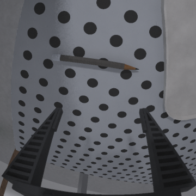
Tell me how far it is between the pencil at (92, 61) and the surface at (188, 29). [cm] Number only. 14.9
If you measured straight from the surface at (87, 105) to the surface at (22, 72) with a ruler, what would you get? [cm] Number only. 14.0
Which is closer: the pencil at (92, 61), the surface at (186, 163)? pencil at (92, 61)
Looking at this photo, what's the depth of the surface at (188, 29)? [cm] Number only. 15.6
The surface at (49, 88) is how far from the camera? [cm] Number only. 25.2
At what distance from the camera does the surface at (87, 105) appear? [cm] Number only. 27.0
